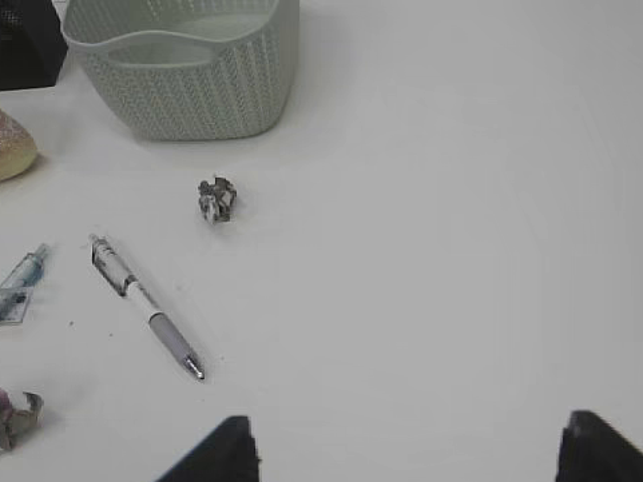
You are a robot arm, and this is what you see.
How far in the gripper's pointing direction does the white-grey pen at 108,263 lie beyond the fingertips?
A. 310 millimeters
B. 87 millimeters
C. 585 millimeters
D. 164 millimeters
A
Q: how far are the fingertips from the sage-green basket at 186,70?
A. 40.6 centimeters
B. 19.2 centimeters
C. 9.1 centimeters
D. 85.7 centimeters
A
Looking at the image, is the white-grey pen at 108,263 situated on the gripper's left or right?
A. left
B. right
A
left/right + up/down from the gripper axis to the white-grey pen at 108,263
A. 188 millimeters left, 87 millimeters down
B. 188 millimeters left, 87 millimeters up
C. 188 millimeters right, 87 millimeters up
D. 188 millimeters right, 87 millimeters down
A
